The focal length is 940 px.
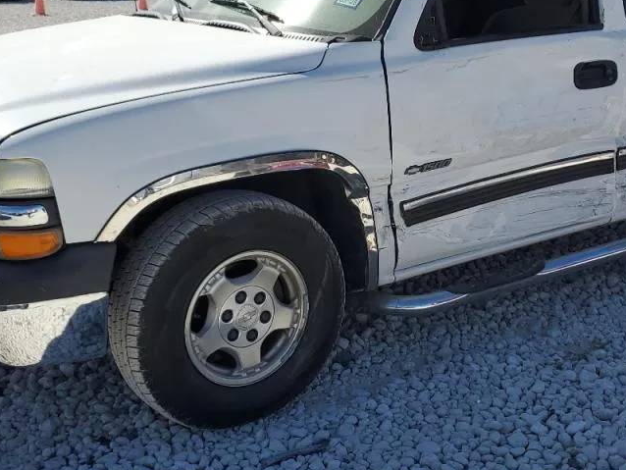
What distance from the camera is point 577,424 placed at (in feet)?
11.3

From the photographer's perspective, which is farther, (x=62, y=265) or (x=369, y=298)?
(x=369, y=298)

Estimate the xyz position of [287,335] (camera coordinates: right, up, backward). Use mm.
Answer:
(-88, -363, -3472)

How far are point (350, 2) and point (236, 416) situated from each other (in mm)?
1587

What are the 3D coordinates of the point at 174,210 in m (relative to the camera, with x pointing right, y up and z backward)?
(-0.45, 0.08, -3.15)

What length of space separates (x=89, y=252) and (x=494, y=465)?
1517 millimetres

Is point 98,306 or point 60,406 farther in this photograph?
point 60,406

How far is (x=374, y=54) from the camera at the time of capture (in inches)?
133

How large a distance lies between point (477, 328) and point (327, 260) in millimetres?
1097

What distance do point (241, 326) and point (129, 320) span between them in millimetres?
432

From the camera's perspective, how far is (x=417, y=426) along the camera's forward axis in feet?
11.4

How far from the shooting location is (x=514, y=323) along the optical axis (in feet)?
14.0

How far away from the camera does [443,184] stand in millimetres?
3603

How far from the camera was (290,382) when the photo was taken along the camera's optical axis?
3485mm

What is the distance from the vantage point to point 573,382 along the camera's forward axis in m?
3.73

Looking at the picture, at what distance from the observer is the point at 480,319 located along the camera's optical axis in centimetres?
429

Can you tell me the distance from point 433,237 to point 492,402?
672 mm

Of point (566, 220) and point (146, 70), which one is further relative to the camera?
point (566, 220)

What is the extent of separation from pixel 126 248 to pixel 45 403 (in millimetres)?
858

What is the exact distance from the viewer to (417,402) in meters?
3.63

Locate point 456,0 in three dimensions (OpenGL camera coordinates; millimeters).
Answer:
(582, 950, -3728)
